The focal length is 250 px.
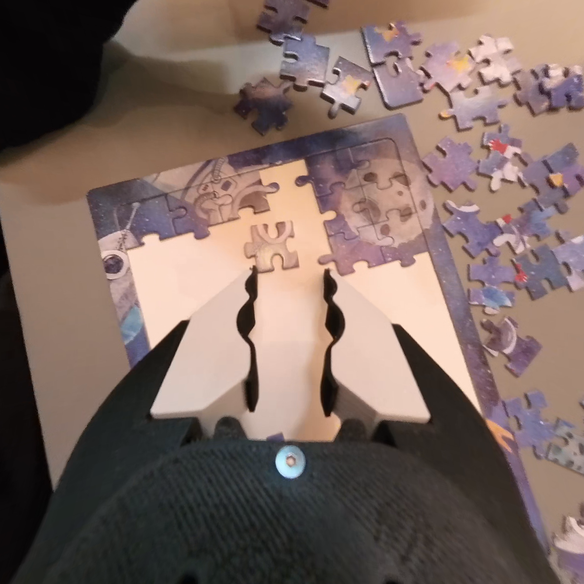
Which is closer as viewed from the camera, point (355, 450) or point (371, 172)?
point (355, 450)

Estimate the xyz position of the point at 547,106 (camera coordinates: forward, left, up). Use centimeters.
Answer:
(17.4, -18.1, 13.2)

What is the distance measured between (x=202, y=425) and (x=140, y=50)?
23.3 cm

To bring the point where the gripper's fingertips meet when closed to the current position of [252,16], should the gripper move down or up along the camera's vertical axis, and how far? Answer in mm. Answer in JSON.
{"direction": "up", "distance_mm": 175}

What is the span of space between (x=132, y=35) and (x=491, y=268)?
11.26 inches

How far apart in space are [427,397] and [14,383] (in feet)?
0.70

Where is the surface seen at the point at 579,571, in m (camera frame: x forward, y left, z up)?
(0.153, -0.179, -0.174)

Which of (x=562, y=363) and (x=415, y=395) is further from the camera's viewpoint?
(x=562, y=363)

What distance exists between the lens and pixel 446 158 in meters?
0.17

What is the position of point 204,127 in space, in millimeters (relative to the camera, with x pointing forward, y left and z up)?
(162, 58, 109)

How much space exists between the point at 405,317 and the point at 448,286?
1.41 inches

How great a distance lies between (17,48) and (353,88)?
18.4cm

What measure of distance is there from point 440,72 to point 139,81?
0.672 ft

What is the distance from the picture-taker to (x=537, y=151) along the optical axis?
171mm

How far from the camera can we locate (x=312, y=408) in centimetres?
15.3

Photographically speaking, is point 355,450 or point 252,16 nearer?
point 355,450

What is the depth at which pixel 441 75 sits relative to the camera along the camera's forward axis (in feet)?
0.56

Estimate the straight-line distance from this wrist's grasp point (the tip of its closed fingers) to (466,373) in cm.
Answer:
13.2

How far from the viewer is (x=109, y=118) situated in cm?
15.9

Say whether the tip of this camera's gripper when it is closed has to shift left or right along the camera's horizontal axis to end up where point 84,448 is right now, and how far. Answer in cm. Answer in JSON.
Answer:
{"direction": "left", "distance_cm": 4.7}

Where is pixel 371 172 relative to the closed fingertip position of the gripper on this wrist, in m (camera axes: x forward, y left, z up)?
(0.013, -0.054, 0.066)

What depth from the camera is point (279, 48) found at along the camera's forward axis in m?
0.17

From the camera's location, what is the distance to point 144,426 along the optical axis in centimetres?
6.0

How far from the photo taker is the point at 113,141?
15.8 centimetres

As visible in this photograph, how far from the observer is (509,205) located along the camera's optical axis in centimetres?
16.9
